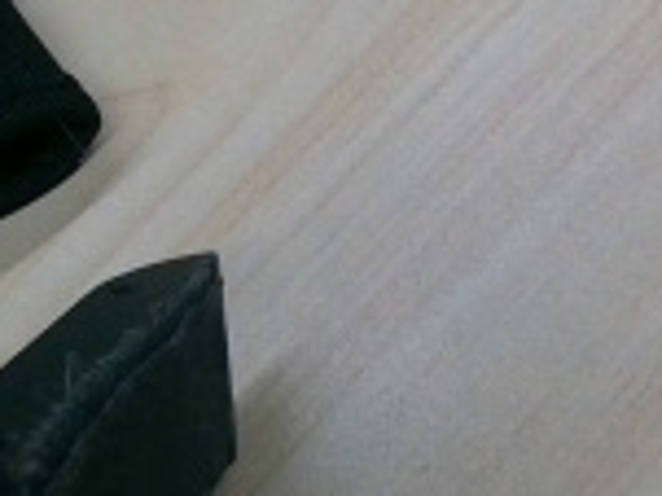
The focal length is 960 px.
(1) Of the spot at x=234, y=493 and the spot at x=190, y=392, which sits deeper in the scene?
Solution: spot at x=234, y=493
(2) Depth reading at the spot at x=480, y=296? Answer in m. Just the number.
Solution: 0.111
(3) Given 0.066 m, is the spot at x=519, y=59 nearer the camera than that?
Solution: no
